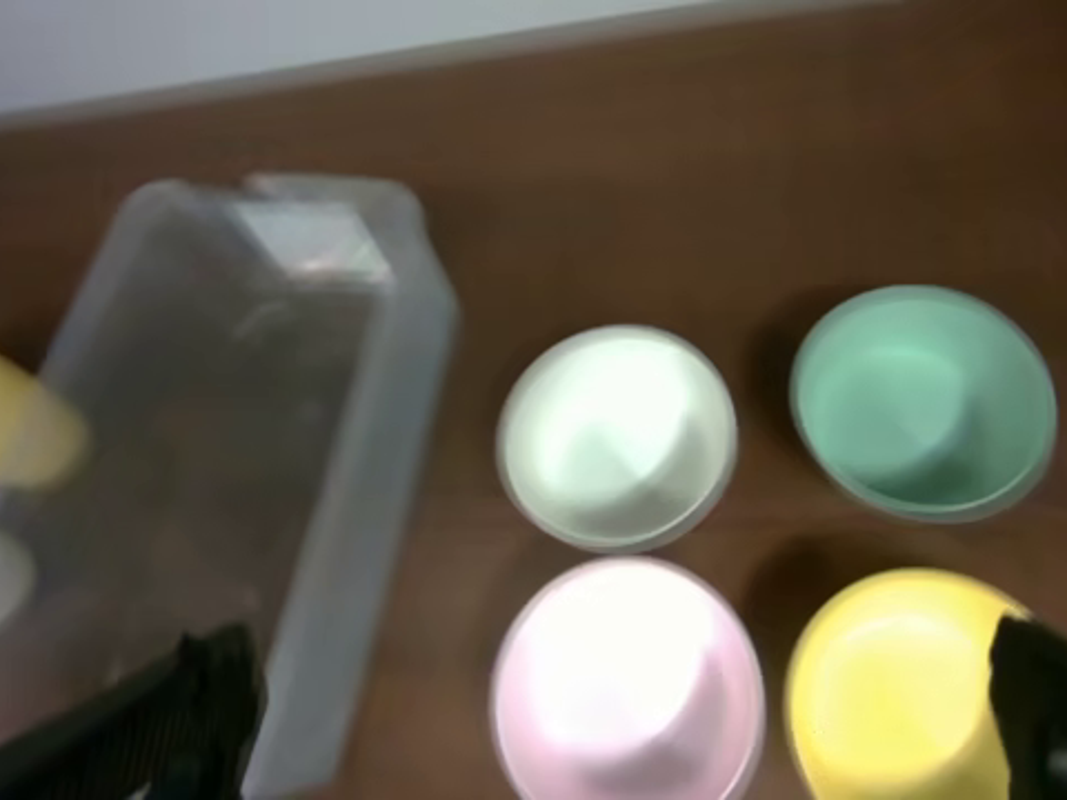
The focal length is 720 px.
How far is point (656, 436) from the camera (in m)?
0.417
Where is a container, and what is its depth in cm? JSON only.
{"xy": [247, 356], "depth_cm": 49.7}
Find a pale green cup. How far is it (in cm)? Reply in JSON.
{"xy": [923, 392], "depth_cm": 40.3}
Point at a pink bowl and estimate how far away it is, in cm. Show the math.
Position in the image: (627, 685)
Edge pixels: (494, 678), (761, 678)
Span in the image = 761 - 494 = 267 px
Physical span ≈ 12.2 cm
Depth = focal length · physical span / span in the image = 720 · 12.2 / 267 = 32.9 cm
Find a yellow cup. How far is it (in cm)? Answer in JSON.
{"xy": [894, 736], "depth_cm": 33.5}
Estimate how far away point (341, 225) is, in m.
0.425
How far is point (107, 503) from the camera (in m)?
0.431
